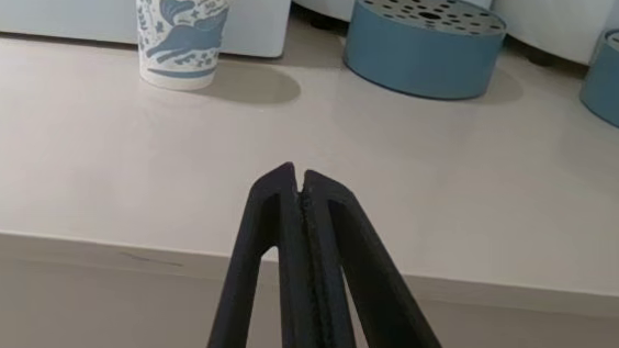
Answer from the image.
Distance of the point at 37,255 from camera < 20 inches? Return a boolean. True
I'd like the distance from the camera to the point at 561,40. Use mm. That's 651 millimetres.
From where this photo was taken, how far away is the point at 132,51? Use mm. About 536 millimetres from the camera.
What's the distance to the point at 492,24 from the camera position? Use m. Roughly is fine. It's roughly 0.58 metres from the lens.
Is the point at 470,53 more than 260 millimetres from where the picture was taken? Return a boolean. True
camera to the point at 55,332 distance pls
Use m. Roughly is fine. Maybe 0.35 metres.
